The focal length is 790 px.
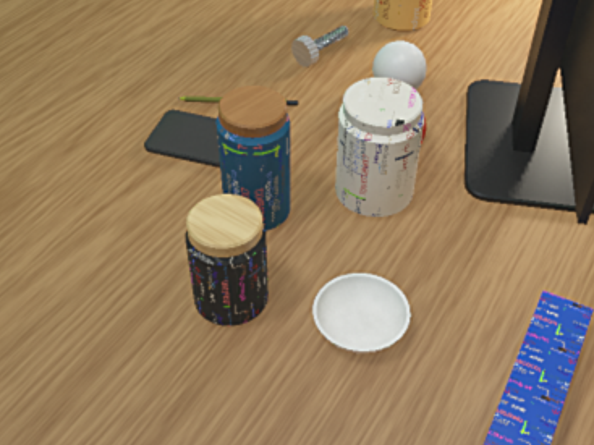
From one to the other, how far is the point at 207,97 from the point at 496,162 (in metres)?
0.355

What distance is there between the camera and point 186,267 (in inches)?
31.19

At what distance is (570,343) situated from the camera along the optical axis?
684mm

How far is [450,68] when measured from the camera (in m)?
1.031

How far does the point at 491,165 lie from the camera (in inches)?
34.82

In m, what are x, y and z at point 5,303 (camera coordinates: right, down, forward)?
(-0.273, 0.076, 0.762)

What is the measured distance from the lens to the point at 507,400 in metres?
0.645

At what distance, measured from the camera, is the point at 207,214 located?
687 mm

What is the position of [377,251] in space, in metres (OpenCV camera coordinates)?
(0.083, 0.030, 0.807)

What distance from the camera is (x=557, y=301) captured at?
0.716 metres

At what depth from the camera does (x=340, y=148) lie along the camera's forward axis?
80.3cm

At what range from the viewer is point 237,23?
1.101 m

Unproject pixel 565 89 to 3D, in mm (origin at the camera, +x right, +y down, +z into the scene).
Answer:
(268, -133, 775)

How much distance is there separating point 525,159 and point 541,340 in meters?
0.275
